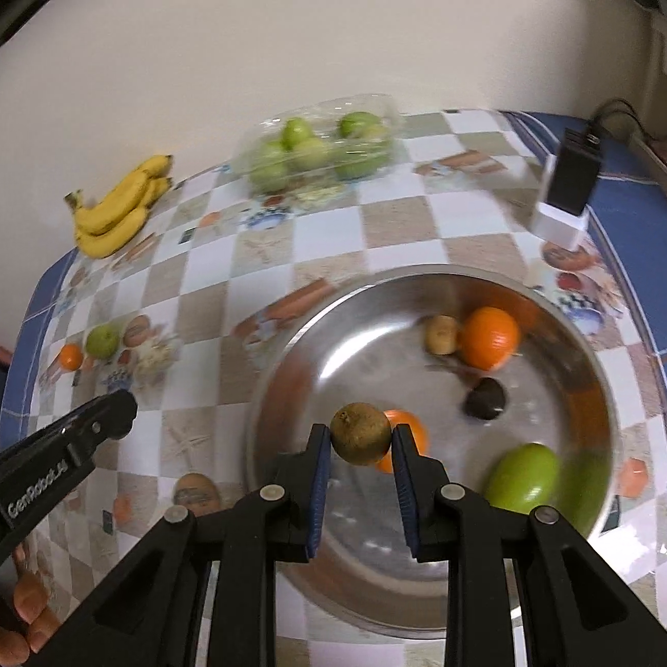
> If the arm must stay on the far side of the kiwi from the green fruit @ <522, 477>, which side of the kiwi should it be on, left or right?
left
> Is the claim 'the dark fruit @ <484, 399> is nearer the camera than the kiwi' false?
yes
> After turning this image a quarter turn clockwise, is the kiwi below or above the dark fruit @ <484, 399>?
above
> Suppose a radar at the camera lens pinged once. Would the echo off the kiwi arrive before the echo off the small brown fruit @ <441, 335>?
yes
